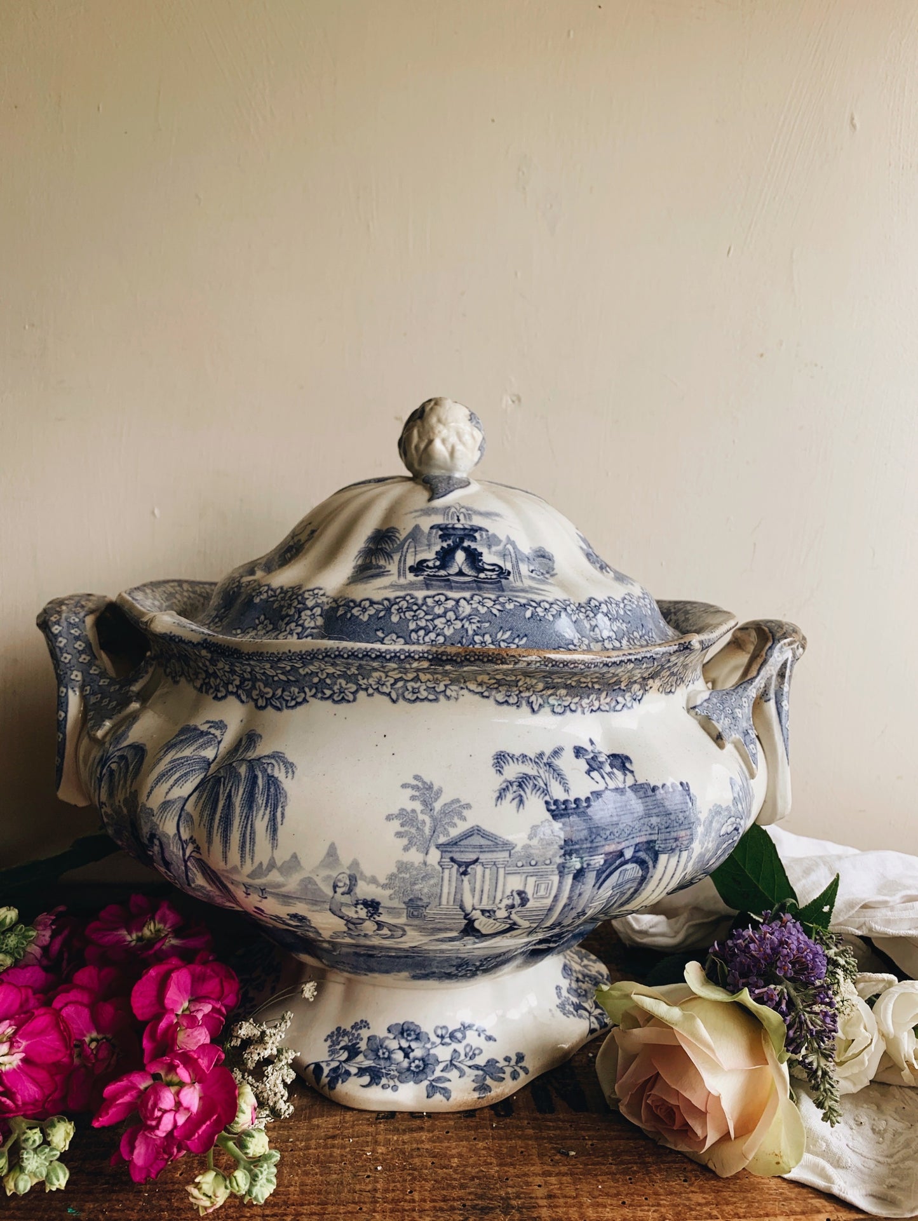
Seen from the camera, the tureen lid near column 438, row 563 lies at a depth of 0.481 meters.
In reality, the blue and white tureen near column 424, row 765 is 0.300 meters wide.
Of the blue and white tureen near column 424, row 765 and the tureen pedestal base near column 438, row 1032, the camera is closer to the blue and white tureen.
